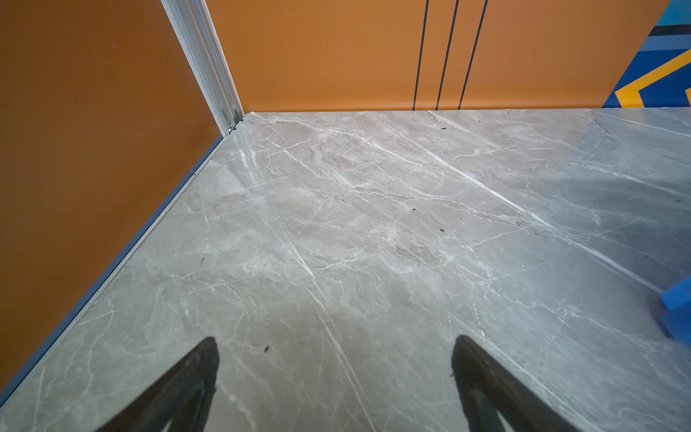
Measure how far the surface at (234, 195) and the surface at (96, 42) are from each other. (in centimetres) about 20.2cm
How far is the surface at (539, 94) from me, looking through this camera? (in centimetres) about 37.7cm
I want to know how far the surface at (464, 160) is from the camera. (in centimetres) about 29.3cm
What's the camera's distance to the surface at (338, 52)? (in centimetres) about 38.1cm
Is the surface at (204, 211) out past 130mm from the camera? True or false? true
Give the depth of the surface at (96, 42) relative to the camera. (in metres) about 0.256m
